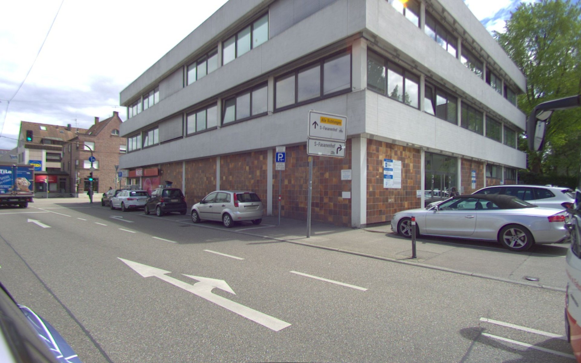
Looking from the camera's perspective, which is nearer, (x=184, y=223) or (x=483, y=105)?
(x=184, y=223)

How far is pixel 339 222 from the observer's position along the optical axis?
1204 centimetres

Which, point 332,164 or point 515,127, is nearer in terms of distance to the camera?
point 332,164

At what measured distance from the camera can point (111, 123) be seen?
52.2 meters

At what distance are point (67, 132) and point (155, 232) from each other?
3016 inches

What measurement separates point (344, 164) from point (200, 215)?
651cm

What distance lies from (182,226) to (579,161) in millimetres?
34895

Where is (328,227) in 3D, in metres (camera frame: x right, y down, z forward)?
(1.69, 1.82, 12.08)

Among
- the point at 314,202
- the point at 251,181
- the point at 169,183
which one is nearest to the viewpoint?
the point at 314,202

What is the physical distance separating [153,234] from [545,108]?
39.1 metres

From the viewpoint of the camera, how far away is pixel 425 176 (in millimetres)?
15129

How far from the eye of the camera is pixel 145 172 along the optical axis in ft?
94.8

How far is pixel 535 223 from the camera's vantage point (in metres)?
7.11

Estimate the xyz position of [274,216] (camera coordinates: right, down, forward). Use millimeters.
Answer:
(-590, 1733, 15066)

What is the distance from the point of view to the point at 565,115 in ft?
99.3

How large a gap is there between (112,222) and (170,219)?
2.64m

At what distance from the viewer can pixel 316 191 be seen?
13.1 metres

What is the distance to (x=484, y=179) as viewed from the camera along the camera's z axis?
21830 mm

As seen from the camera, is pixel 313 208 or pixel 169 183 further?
pixel 169 183

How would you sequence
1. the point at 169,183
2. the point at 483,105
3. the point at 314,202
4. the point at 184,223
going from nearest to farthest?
the point at 314,202, the point at 184,223, the point at 483,105, the point at 169,183

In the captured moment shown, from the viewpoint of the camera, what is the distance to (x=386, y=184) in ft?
41.2

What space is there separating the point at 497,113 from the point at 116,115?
54.9m

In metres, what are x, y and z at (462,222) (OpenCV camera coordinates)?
(4.82, 1.11, 8.23)
